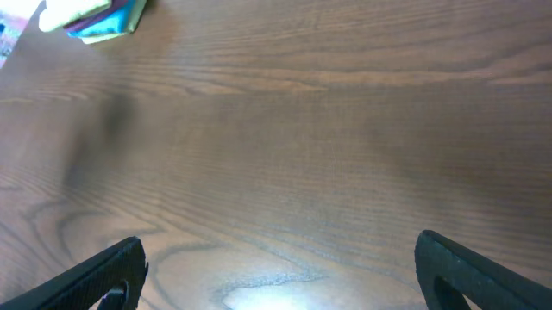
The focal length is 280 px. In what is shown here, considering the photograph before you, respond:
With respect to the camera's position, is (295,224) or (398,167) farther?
(295,224)

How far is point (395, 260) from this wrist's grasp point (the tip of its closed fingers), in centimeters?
16.3

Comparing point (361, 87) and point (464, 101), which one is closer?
point (464, 101)

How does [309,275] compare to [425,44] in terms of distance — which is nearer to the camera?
[309,275]

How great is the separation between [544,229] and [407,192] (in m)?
0.086

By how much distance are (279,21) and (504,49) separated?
9.59 inches

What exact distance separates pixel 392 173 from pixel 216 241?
18.4 cm

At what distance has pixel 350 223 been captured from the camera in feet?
0.790

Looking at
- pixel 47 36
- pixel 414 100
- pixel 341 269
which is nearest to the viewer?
pixel 341 269

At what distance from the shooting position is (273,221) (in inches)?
10.69

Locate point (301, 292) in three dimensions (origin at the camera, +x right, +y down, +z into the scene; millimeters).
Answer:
(24, 119, 238)

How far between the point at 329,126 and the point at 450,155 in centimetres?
10.8

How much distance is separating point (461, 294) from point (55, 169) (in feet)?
1.889

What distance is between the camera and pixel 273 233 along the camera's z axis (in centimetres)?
26.7

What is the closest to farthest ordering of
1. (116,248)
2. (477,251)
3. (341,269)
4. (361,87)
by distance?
(116,248), (477,251), (341,269), (361,87)

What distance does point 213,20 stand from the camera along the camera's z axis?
1.399ft

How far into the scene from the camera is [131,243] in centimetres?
8.9

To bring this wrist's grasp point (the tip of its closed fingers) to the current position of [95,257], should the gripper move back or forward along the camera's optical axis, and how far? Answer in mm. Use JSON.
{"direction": "back", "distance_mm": 18}

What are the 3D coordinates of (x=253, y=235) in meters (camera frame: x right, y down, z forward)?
(-0.020, 0.081, 0.276)

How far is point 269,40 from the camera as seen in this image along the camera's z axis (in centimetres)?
35.8

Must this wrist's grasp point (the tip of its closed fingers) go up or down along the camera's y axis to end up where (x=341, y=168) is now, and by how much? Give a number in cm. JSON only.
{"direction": "up", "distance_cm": 2.1}

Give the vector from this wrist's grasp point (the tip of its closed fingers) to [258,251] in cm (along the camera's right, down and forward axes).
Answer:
(-1.4, 5.8, 17.3)

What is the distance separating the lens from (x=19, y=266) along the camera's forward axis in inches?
16.56

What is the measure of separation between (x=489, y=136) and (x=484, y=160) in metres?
0.021

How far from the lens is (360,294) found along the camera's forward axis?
21.9 centimetres

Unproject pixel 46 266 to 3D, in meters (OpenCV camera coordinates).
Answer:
(-0.324, 0.161, 0.395)

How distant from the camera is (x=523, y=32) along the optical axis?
0.234 meters
